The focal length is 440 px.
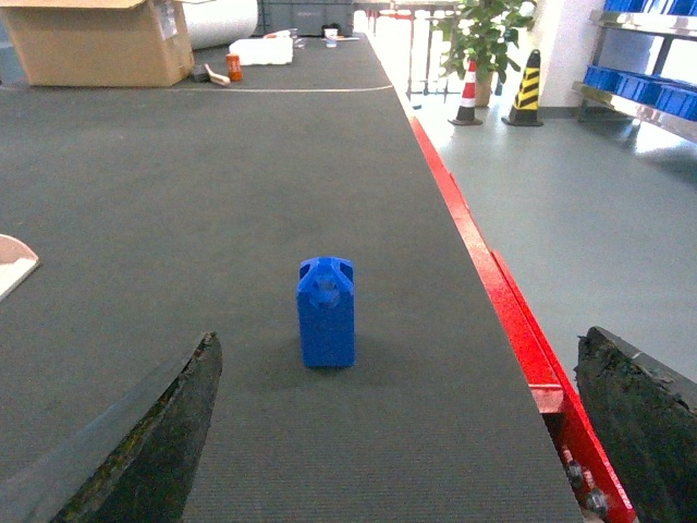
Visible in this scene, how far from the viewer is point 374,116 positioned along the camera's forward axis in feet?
3.540

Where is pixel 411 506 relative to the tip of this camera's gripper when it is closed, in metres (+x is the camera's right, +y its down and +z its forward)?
(0.025, 0.127, 0.172)

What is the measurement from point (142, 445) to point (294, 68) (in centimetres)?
180.8

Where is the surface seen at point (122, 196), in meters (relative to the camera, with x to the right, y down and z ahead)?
(-0.369, -0.115, 0.684)

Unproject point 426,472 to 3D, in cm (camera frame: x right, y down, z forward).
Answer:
(4.7, 13.7, 29.2)

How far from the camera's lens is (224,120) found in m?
1.052

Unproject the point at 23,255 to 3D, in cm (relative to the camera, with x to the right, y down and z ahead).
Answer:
(-38.8, -1.6, 50.5)

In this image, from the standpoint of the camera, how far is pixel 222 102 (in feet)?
3.880

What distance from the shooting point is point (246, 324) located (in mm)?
419

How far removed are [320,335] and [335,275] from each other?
53 millimetres

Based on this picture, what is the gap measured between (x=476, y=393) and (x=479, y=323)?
0.298 ft

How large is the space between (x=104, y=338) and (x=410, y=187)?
492 millimetres

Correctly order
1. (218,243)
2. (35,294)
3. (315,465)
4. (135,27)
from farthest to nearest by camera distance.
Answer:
(135,27)
(218,243)
(35,294)
(315,465)

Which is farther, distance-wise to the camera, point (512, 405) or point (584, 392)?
point (512, 405)

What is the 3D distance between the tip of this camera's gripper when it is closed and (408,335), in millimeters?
308

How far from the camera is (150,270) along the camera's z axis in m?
0.501

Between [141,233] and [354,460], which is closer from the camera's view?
[354,460]

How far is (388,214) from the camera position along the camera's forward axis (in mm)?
635

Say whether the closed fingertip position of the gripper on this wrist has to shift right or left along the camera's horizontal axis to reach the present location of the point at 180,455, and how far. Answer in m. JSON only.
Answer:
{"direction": "left", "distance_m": 0.037}

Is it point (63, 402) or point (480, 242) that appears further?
point (480, 242)

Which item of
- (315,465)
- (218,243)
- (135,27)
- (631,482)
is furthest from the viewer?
(135,27)

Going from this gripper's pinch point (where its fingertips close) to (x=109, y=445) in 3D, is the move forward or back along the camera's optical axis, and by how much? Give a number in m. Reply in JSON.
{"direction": "back", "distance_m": 0.031}

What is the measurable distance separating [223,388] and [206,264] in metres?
0.292

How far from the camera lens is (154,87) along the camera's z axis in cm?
136.6

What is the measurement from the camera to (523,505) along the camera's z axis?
273mm

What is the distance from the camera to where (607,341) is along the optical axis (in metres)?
0.090

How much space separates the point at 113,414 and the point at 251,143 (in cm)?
90.0
